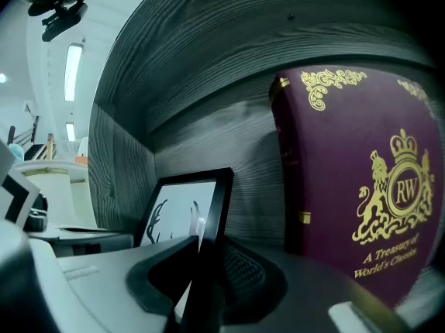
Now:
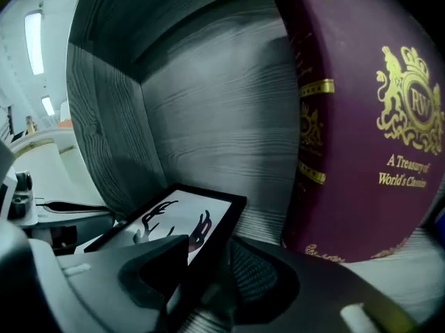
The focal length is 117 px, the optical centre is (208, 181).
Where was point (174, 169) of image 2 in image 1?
hidden
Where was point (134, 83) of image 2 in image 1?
[148, 152]
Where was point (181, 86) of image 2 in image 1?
[188, 168]
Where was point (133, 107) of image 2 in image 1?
[145, 175]
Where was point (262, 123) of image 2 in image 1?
[255, 211]
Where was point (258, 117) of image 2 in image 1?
[251, 206]
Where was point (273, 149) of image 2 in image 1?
[265, 233]
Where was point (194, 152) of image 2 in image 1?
hidden
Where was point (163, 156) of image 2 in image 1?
hidden
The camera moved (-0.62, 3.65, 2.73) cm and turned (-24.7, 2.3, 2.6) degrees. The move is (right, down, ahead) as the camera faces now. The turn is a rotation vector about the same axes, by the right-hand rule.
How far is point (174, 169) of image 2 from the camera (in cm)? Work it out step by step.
In image 1: hidden, so can't triangulate
Depth: about 22.6 cm
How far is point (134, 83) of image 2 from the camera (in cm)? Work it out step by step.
In image 1: (148, 152)
Lens distortion: too large to triangulate
Depth: about 15.8 cm
